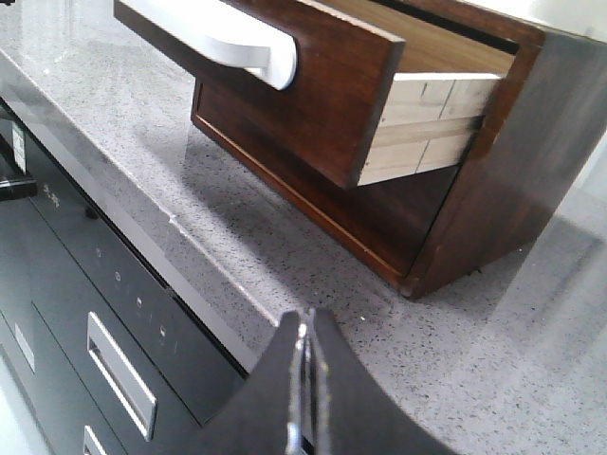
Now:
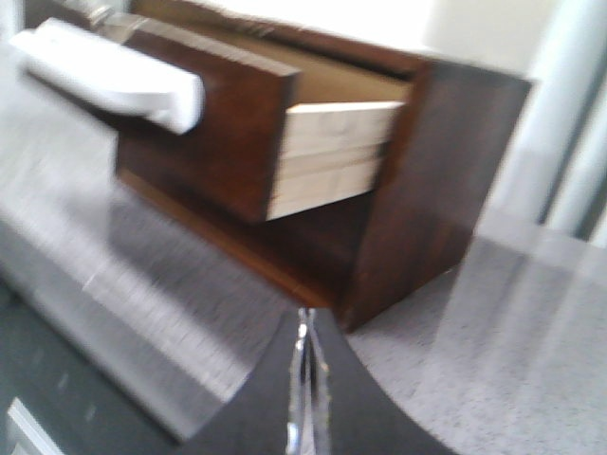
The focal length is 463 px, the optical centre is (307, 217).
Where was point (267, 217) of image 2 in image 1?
[357, 183]
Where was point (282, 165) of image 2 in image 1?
[377, 133]
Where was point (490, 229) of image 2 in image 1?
[570, 210]
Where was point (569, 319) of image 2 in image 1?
out of view
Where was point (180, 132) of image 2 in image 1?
[277, 88]
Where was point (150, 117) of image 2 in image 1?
[249, 69]
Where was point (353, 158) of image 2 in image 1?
[446, 130]
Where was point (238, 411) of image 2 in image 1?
on the gripper
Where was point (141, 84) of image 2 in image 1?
[245, 38]
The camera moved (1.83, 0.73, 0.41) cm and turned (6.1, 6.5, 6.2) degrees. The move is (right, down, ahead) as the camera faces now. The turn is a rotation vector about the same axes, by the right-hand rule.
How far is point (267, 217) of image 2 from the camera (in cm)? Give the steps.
Same point in image 1: (357, 183)
Lens distortion: small
Without the rotation = (357, 183) rotated by (-6.1, -6.5, -6.2) degrees = (303, 230)
Disparity in x = 303 - 267 = 36 px
Pixels from centre = 303 - 307 = -4 px
Depth = (focal length * move right - pixels from centre * move ahead) / disparity = (463 * 1.83 - (-4) * 0.41) / 36 = (847.29 - (-1.64)) / 36 = 848.93 / 36 = 23.6 cm
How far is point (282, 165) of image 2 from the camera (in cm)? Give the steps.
Same point in image 1: (377, 133)
Lens distortion: small
Without the rotation = (377, 133) rotated by (-6.1, -6.5, -6.2) degrees = (317, 180)
Disparity in x = 317 - 282 = 35 px
Pixels from centre = 317 - 307 = 10 px
Depth = (focal length * move right - pixels from centre * move ahead) / disparity = (463 * 1.83 - 10 * 0.41) / 35 = (847.29 - 4.1) / 35 = 843.19 / 35 = 24.1 cm
